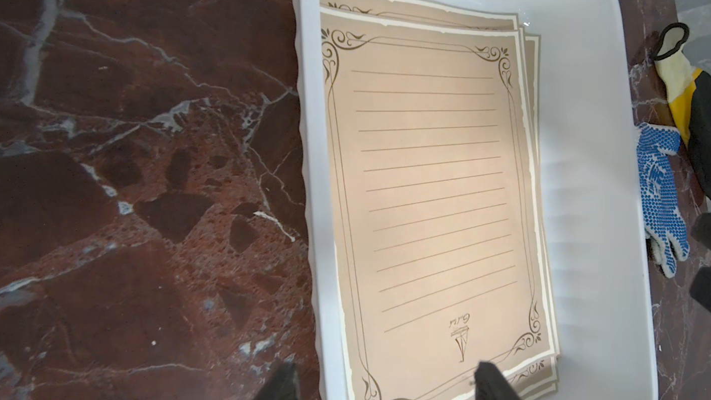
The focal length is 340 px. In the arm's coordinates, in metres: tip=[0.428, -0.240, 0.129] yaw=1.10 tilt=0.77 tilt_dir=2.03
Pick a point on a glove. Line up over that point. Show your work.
Glove: at (664, 192)
Going straight down, the gripper lands at: (331, 339)
Offset right in the image ≈ 0.427 m
Offset up in the image ≈ 0.081 m
Image right, in the arm's axes = (cos(yaw), sin(yaw)) = (cos(1.10), sin(1.10)) = (0.454, 0.891)
Image up, in the arm's axes = (-sin(yaw), cos(yaw)) = (-0.891, 0.454)
Move = offset right × image right + offset up × image up = 0.427 × (0.454, 0.891) + 0.081 × (-0.891, 0.454) = (0.122, 0.417) m
New position = tip + move = (0.428, -0.240) + (0.122, 0.417) = (0.550, 0.177) m
Distance to move = √(0.122² + 0.417²) = 0.434 m
Lined up to begin with (within 0.02 m)? 0.434 ≥ 0.02, so no
